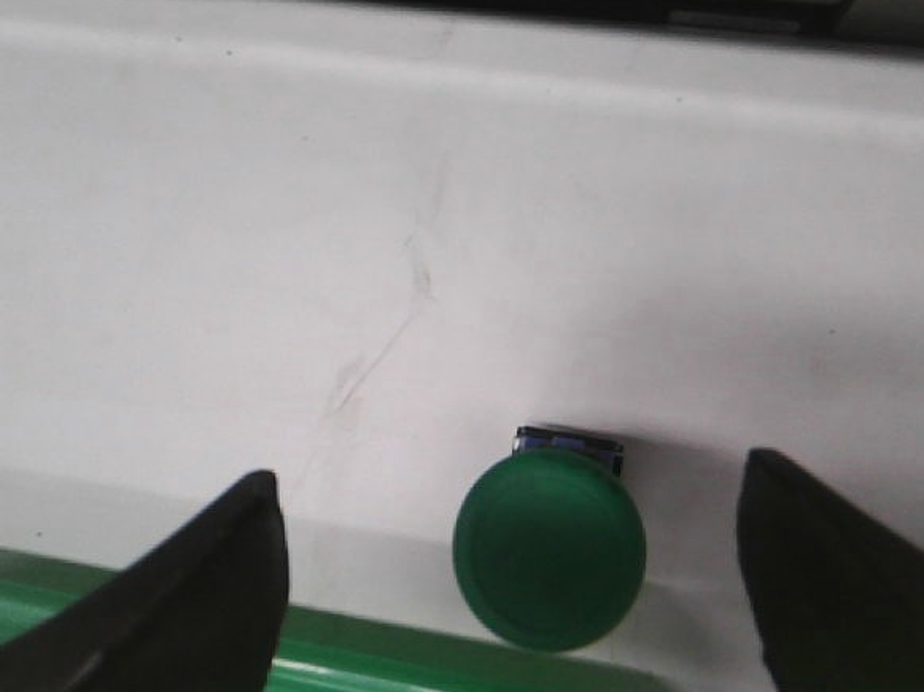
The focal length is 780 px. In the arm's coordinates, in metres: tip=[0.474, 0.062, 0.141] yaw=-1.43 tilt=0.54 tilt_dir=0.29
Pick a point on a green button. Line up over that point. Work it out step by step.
Green button: pixel (549, 543)
Spot straight below the gripper: (540, 501)
Offset right in the image ≈ 0.001 m
Offset up in the image ≈ -0.008 m
Image right, in the arm's axes = (cos(yaw), sin(yaw)) = (cos(-1.43), sin(-1.43)) = (0.140, -0.990)
Image up, in the arm's axes = (-sin(yaw), cos(yaw)) = (0.990, 0.140)
Move = offset right * image right + offset up * image up = 0.001 * (0.140, -0.990) + (-0.008) * (0.990, 0.140) = (-0.008, -0.002) m
Target = tip + move = (0.474, 0.062) + (-0.008, -0.002) = (0.466, 0.060) m
Length of the move = sqrt((-0.008)^2 + (-0.002)^2) = 0.008 m
Already lined up (within 0.02 m)? 0.008 < 0.02, so yes
